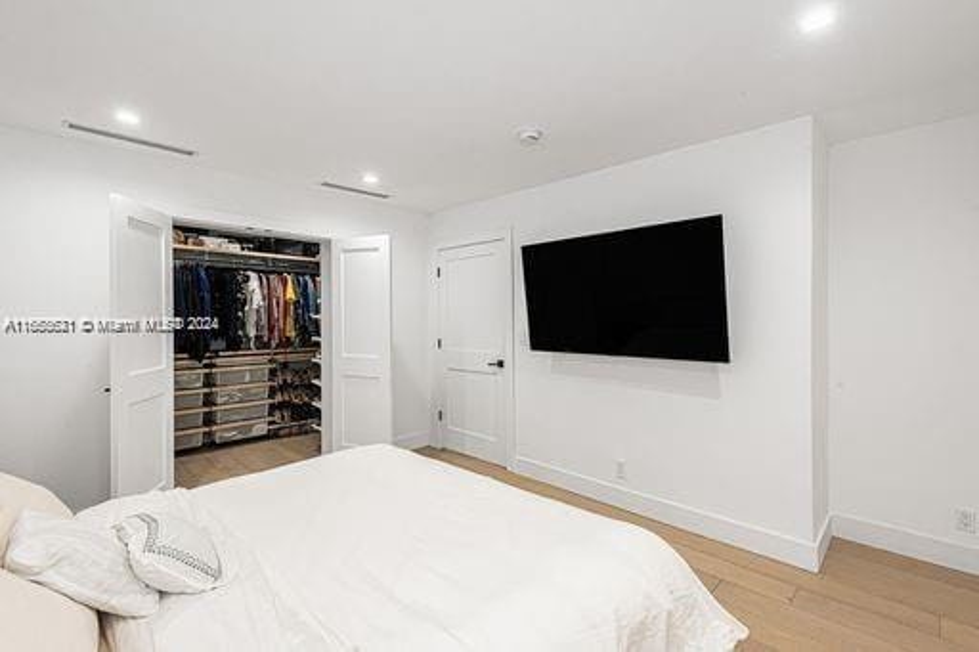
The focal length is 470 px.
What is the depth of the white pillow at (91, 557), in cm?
110.7
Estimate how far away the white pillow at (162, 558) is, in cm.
122.6
